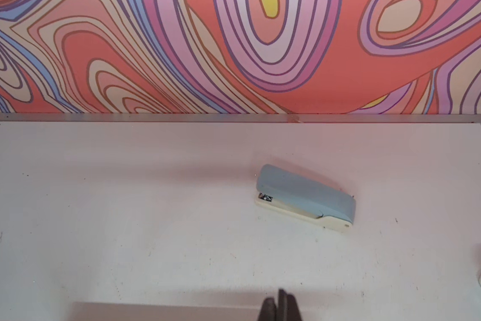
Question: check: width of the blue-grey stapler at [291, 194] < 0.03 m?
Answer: no

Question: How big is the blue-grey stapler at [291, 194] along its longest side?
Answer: A ruler laid along the blue-grey stapler at [291, 194] would read about 0.144 m.

